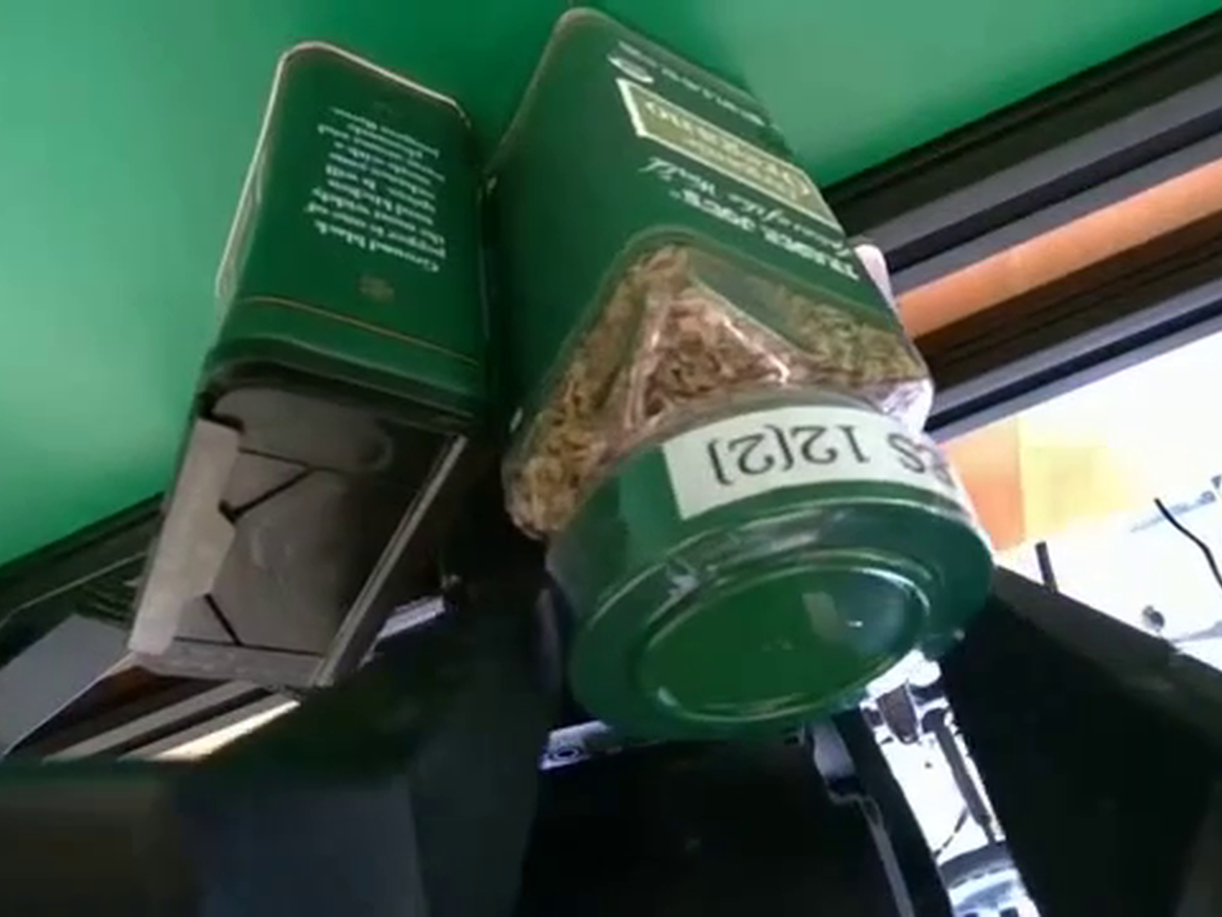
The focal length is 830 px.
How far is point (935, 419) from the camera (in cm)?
23.3
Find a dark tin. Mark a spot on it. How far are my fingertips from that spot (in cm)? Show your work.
Where the fingertips would meet: pixel (738, 600), depth ≈ 10.9 cm
Dark tin: pixel (329, 357), depth ≈ 9.5 cm
Ahead = object depth - fingertip depth = 9.5 - 10.9 = -1.4 cm
Right of the fingertips ≈ -4.8 cm
Down from the fingertips ≈ -3.0 cm
Total distance = sqrt(ahead^2 + right^2 + down^2) = sqrt((-1.4)^2 + (-4.8)^2 + (-3.0)^2) = 5.8 cm
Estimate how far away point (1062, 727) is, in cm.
7.6
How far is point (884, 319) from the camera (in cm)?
10.0
